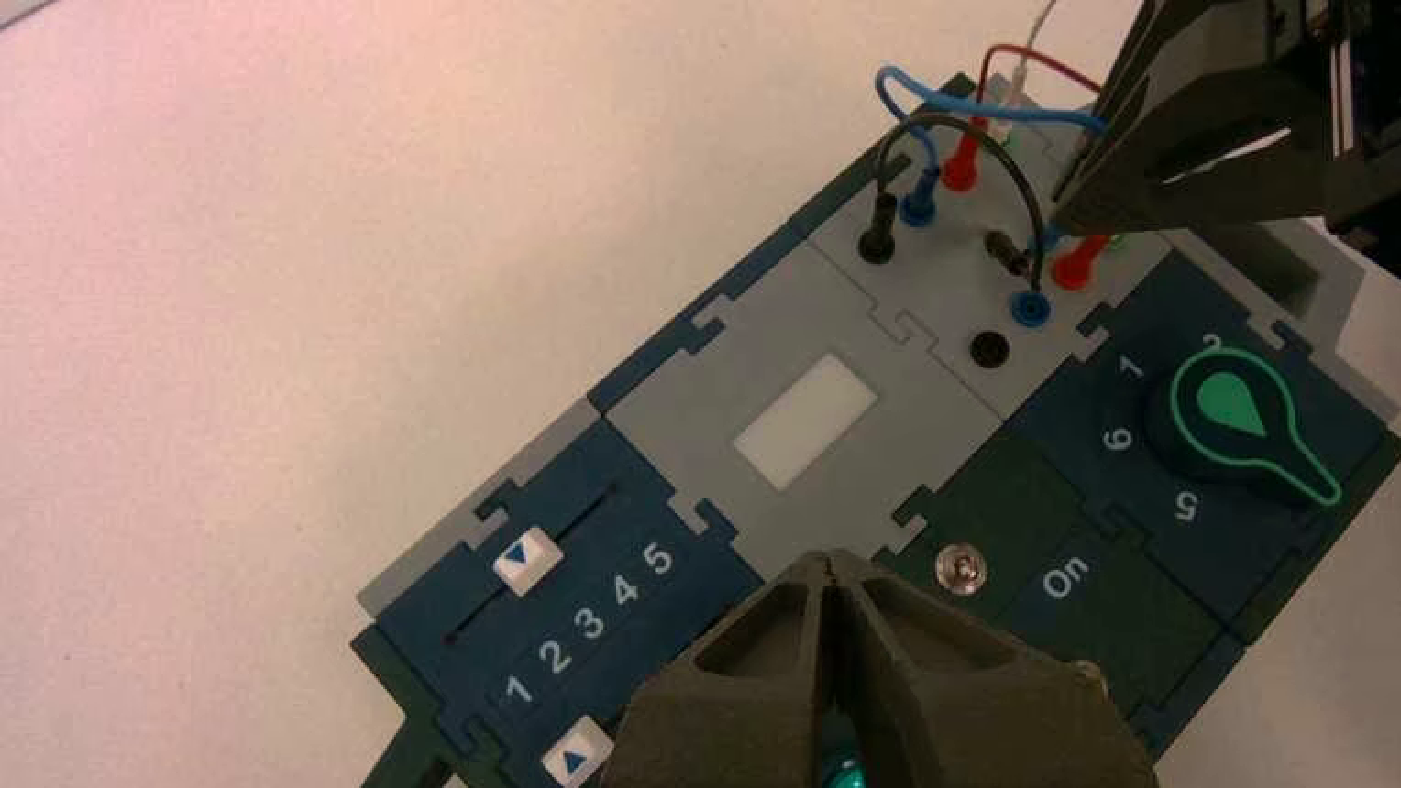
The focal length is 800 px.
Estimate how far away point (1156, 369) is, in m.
0.29
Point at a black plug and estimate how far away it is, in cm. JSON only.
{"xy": [877, 242], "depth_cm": 29.1}
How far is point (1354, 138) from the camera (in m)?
0.13
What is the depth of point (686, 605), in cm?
26.1
